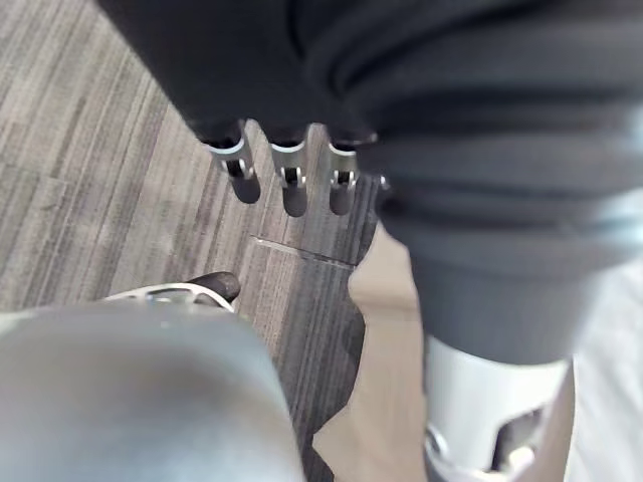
1. what depth is the surface at (297, 68) at
(Unit: centimetres) Round it. Digits only.
6
2. Guess how far the surface at (119, 93) is from the lens. (Unit: centimetres) Round it. Digits only.
53
3. Estimate how far from the lens the wood floor at (90, 191) is. (Unit: centimetres) Round it. Digits only.
50
4. Which of the surface at (222, 373) and the surface at (99, 457) is at the front, depth-wise?
surface at (99, 457)
5. Range to the surface at (372, 137)? (Unit: centimetres) Round it. Digits only.
8
